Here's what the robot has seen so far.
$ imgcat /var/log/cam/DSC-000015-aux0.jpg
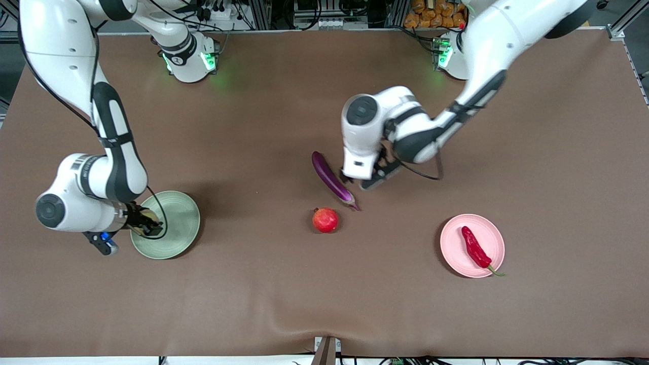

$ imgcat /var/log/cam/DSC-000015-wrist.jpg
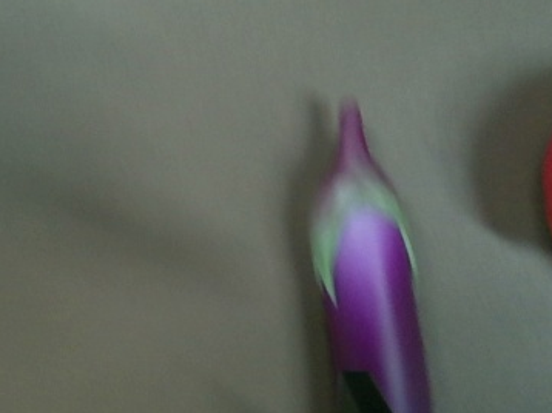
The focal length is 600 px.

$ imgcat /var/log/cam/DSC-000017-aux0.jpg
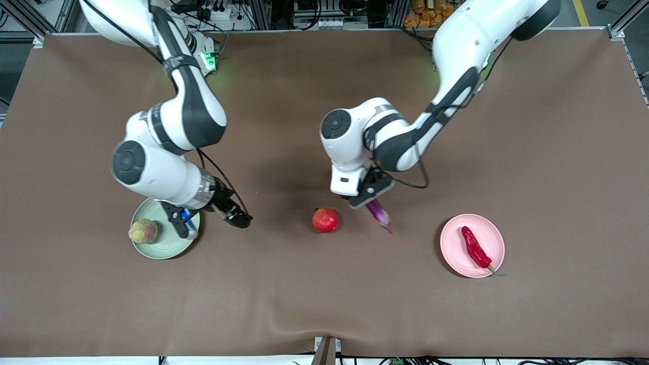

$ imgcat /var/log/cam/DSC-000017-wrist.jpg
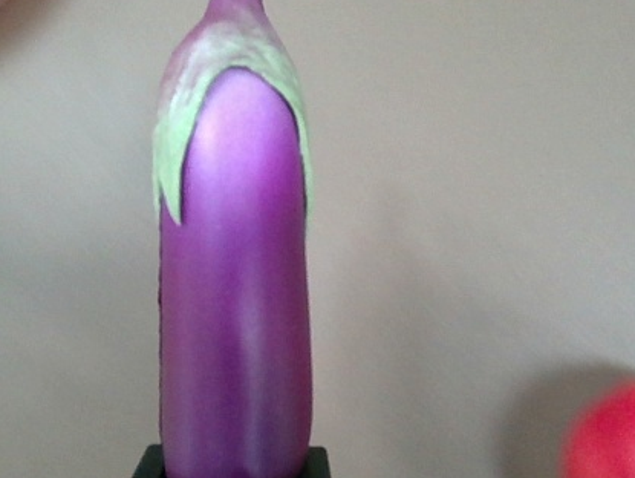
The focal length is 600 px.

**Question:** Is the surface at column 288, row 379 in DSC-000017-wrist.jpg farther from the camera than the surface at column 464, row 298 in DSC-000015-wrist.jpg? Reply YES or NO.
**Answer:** NO

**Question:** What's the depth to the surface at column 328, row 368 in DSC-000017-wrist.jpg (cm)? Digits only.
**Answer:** 26.2

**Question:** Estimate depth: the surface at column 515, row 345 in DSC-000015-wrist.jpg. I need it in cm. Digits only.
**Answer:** 27.0

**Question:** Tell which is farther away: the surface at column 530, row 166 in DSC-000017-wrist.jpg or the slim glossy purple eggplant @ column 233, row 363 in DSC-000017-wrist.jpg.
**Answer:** surface at column 530, row 166 in DSC-000017-wrist.jpg

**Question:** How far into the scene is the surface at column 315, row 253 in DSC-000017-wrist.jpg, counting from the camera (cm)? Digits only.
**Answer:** 27.0

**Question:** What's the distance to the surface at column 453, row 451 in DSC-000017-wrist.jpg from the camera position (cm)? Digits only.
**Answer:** 25.0

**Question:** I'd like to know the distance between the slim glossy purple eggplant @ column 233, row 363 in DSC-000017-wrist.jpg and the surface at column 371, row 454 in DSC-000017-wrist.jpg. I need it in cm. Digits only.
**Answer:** 15.8

